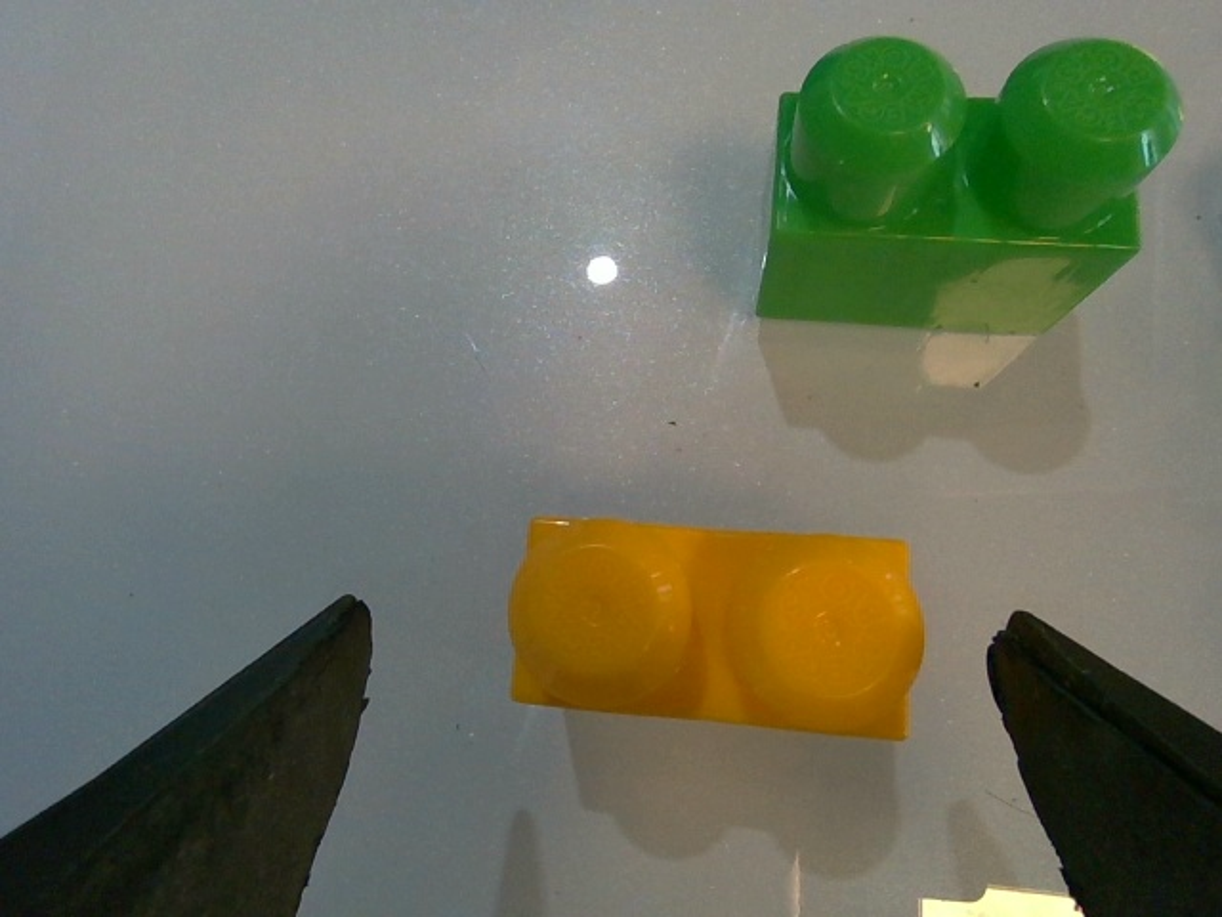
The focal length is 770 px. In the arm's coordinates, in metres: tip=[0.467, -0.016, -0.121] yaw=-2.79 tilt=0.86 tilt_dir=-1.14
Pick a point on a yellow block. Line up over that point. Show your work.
Yellow block: pixel (718, 627)
Where the gripper would land: (675, 628)
Error right in the picture ≈ 0.006 m
Error up in the picture ≈ 0.002 m
Picture right, in the arm's axes = (cos(yaw), sin(yaw)) = (cos(-2.79), sin(-2.79)) = (-0.939, -0.344)
Picture up, in the arm's axes = (-sin(yaw), cos(yaw)) = (0.344, -0.939)
Move = error right × picture right + error up × picture up = 0.006 × (-0.939, -0.344) + 0.002 × (0.344, -0.939) = (-0.005, -0.004) m
Target = tip + move = (0.467, -0.016) + (-0.005, -0.004) = (0.462, -0.020) m
Length of the move = √((-0.005)² + (-0.004)²) = 0.006 m
Already lined up (within 0.02 m)? 0.006 < 0.02, so yes
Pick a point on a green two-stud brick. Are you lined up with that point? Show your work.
Green two-stud brick: pixel (955, 182)
Where the gripper would land: (675, 628)
Error right in the picture ≈ 0.049 m
Error up in the picture ≈ 0.079 m
Picture right, in the arm's axes = (cos(yaw), sin(yaw)) = (cos(-2.79), sin(-2.79)) = (-0.939, -0.344)
Picture up, in the arm's axes = (-sin(yaw), cos(yaw)) = (0.344, -0.939)
Move = error right × picture right + error up × picture up = 0.049 × (-0.939, -0.344) + 0.079 × (0.344, -0.939) = (-0.019, -0.091) m
Target = tip + move = (0.467, -0.016) + (-0.019, -0.091) = (0.448, -0.107) m
Length of the move = √((-0.019)² + (-0.091)²) = 0.093 m
Lined up (within 0.02 m)? 0.093 ≥ 0.02, so no
